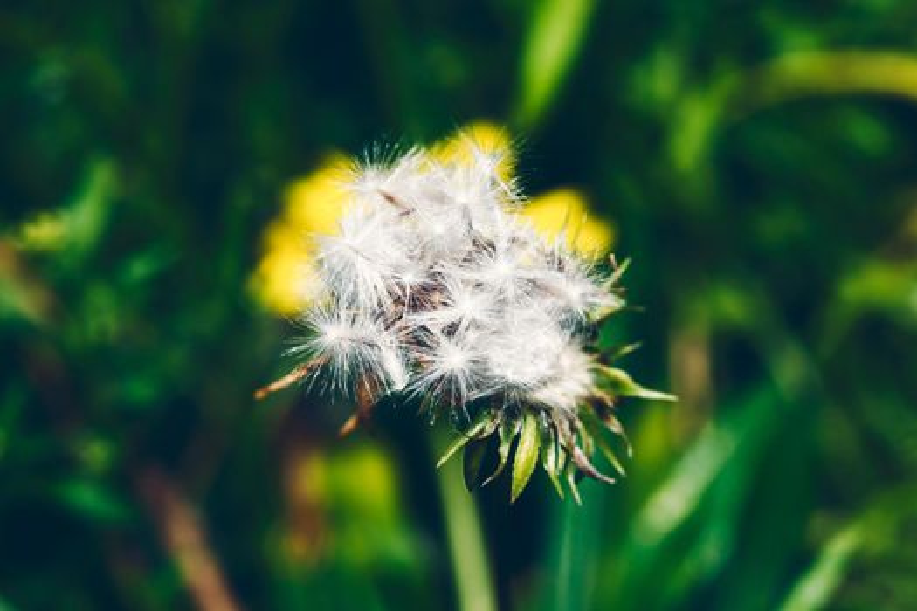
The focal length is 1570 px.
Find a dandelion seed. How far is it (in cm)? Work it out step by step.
Location: (463, 311)
Edges: (344, 210), (613, 461)
Size in pixels = √((613 − 344)² + (461 − 210)²) = 368 px
Real size ≈ 3.3 cm
Distance = focal length × real size ÷ size in pixels = 1570 × 3.3 ÷ 368 = 14.1 cm
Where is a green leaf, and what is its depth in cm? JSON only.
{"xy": [524, 456], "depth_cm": 13.5}
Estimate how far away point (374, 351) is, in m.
0.141
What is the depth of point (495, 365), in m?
0.138
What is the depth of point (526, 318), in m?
0.141
